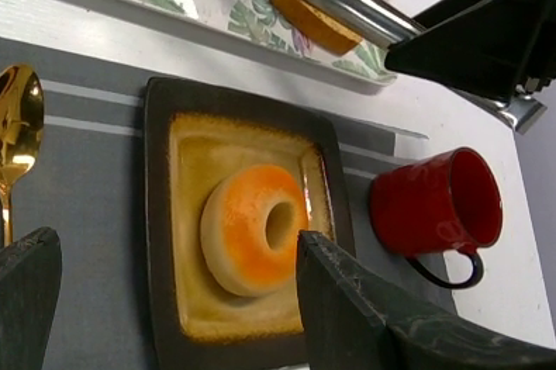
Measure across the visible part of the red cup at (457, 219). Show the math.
True span ≈ 11.1 cm
Edges: (382, 244), (501, 205)
Span in the image = √((501 − 382)² + (244 − 205)²) = 125 px
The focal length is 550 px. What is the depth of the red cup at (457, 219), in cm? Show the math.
Distance from the camera = focal length × true span / span in the image = 550 × 11.1 / 125 = 48.8 cm
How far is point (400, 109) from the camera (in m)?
0.601
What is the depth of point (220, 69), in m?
0.448
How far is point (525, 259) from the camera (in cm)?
70.3
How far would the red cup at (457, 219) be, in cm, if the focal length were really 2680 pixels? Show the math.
Distance from the camera = focal length × true span / span in the image = 2680 × 11.1 / 125 = 238.0 cm
